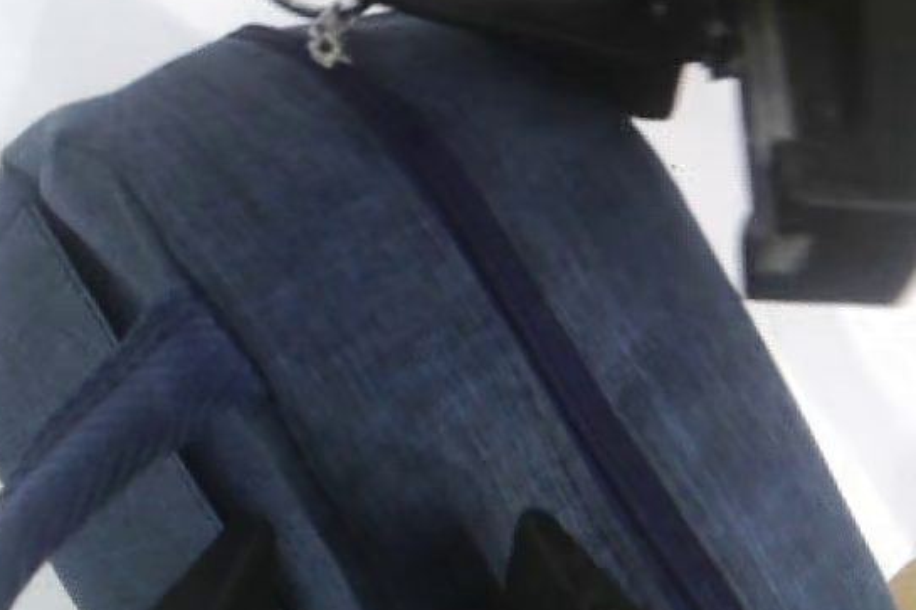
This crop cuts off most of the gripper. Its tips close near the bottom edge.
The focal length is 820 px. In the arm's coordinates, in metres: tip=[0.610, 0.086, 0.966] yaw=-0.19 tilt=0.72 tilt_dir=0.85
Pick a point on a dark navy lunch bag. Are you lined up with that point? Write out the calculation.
Dark navy lunch bag: at (429, 313)
Where the gripper would land if lowered vertically: (397, 596)
Offset right in the image ~ 0.002 m
Offset up in the image ~ 0.041 m
Image right, in the arm's axes = (cos(yaw), sin(yaw)) = (cos(-0.19), sin(-0.19)) = (0.982, -0.189)
Image up, in the arm's axes = (-sin(yaw), cos(yaw)) = (0.189, 0.982)
Move = offset right * image right + offset up * image up = 0.002 * (0.982, -0.189) + 0.041 * (0.189, 0.982) = (0.010, 0.040) m
New position = tip + move = (0.610, 0.086) + (0.010, 0.040) = (0.620, 0.126) m
Distance to move = sqrt(0.010**2 + 0.040**2) = 0.041 m
Lined up (within 0.02 m)? 0.041 >= 0.02, so no
